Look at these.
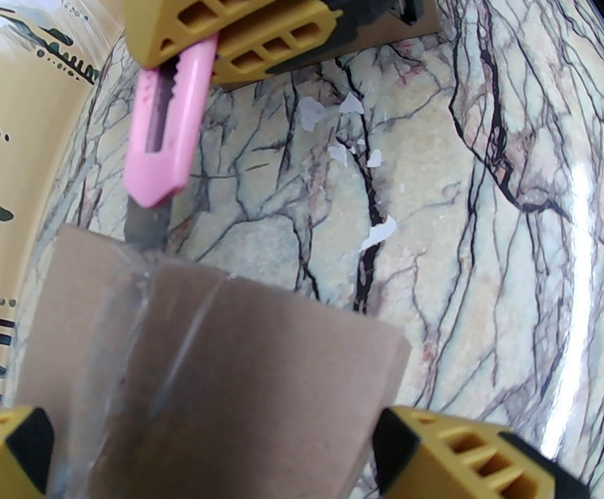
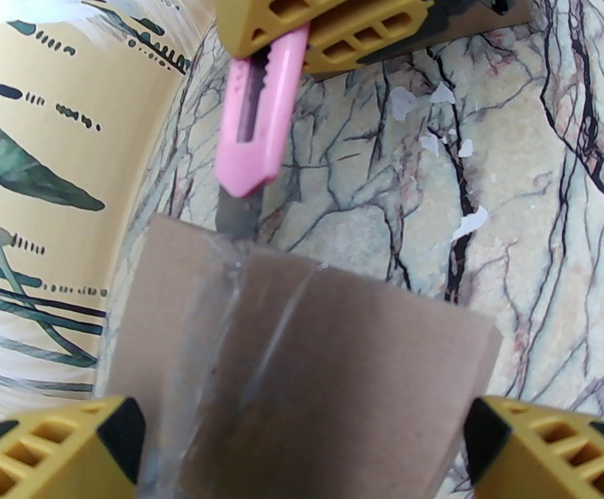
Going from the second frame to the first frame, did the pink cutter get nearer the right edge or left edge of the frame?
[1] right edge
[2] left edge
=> [2]
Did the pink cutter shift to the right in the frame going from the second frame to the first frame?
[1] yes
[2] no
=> [2]
